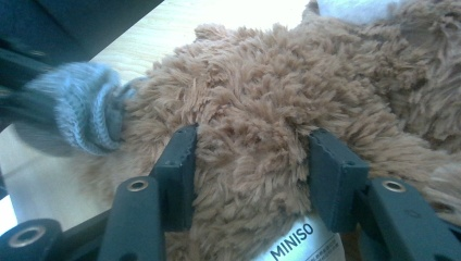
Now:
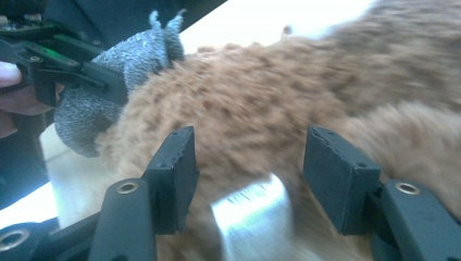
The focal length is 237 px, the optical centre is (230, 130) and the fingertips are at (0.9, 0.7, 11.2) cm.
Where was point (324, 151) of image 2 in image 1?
[316, 150]
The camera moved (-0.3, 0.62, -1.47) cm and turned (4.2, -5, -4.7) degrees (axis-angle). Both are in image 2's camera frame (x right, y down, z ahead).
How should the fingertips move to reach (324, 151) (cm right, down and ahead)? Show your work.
Same point in image 1: (316, 150)
Lens distortion: small
Without the rotation = (316, 150) rotated by (-4.2, 5, 4.7) degrees = (338, 177)
Shift in y = 177 - 151 = 26 px
Pixels from centre = 177 - 130 = 47 px
Depth = (focal length · move down - pixels from centre · move ahead) / shift = (237 · 0.62 - 47 · (-1.47)) / 26 = (146.94 - (-69.09)) / 26 = 216.03 / 26 = 8.3 cm
Right of the camera = (x - centre x) · depth / focal length = (324 - 230) · 8.3 / 237 = 3.3 cm
Down from the camera = (y - centre y) · depth / focal length = (151 - 130) · 8.3 / 237 = 0.7 cm
From the fingertips = (right, down, depth) - fingertips = (3.3, 0.7, 8.3) - (0.9, 0.7, 11.2) = (2.4, 0.0, -2.9) cm
Would the fingertips close on that exact spot? maybe
